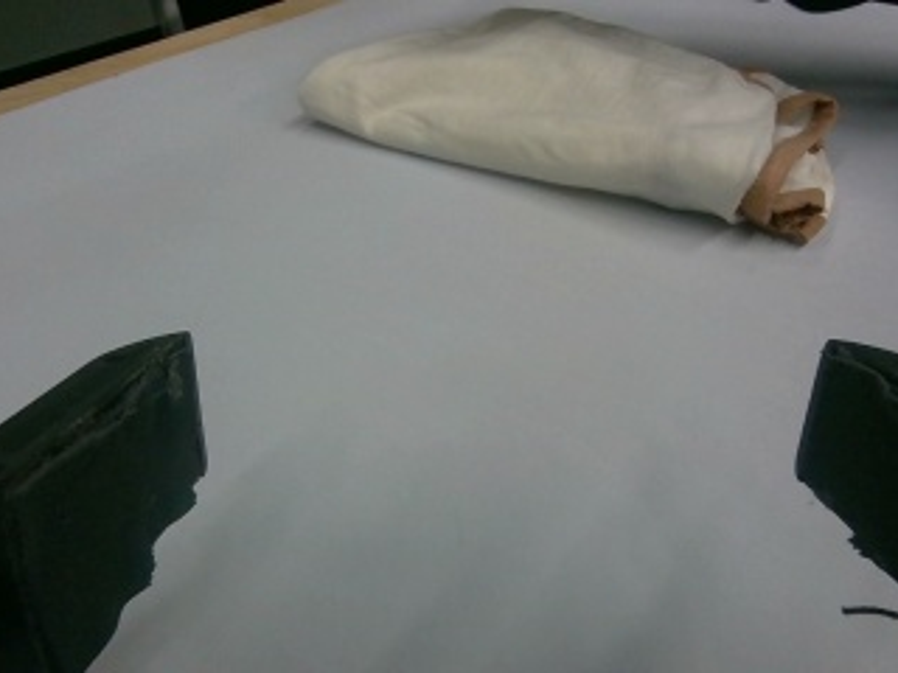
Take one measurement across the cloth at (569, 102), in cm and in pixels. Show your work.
Physical size ≈ 21.5 cm
Edge pixels: (350, 50), (825, 163)
Size in pixels = sqrt((825 - 350)^2 + (163 - 50)^2) = 488 px
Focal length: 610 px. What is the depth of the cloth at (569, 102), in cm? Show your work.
Depth = focal length * physical size / size in pixels = 610 * 21.5 / 488 = 26.9 cm
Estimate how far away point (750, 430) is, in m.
0.163
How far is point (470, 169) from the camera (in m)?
0.268
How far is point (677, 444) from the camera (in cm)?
16.0
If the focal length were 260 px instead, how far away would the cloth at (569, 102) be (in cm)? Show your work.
Depth = focal length * physical size / size in pixels = 260 * 21.5 / 488 = 11.5 cm
